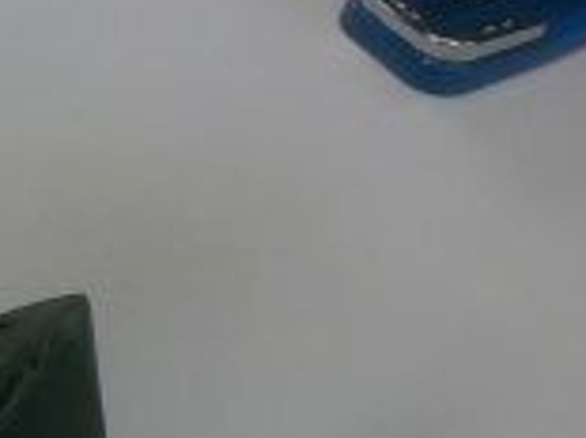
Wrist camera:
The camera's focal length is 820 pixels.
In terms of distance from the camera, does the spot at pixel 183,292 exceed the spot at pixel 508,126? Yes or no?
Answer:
no
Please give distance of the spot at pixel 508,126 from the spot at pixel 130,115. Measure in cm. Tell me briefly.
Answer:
roughly 11.3 centimetres
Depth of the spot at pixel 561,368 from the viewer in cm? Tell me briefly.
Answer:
Roughly 18.7 centimetres.
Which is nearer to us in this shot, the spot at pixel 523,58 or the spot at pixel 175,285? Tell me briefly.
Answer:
The spot at pixel 175,285.
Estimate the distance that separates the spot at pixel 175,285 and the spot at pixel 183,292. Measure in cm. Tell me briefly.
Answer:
The distance is about 0.3 centimetres.
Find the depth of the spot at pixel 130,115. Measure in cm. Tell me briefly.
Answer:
23.9 centimetres, roughly.
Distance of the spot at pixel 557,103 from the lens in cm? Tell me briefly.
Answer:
Its depth is about 26.5 centimetres.
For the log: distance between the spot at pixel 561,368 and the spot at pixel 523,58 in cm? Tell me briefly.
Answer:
Just about 12.2 centimetres.
